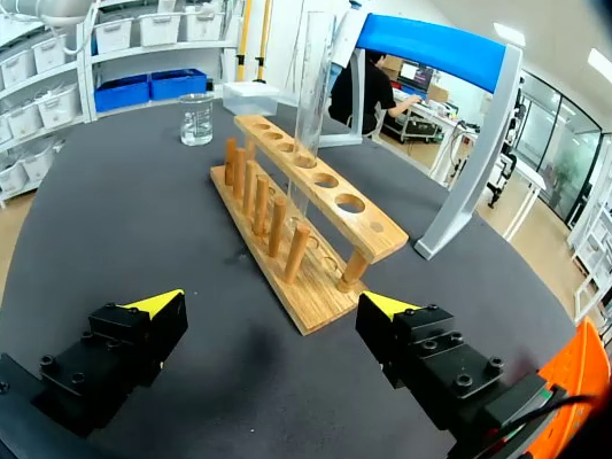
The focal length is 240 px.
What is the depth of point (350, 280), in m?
0.174
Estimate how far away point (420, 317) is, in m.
0.065
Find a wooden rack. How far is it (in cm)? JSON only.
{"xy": [318, 288], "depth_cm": 18.8}
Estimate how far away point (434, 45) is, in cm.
19.9
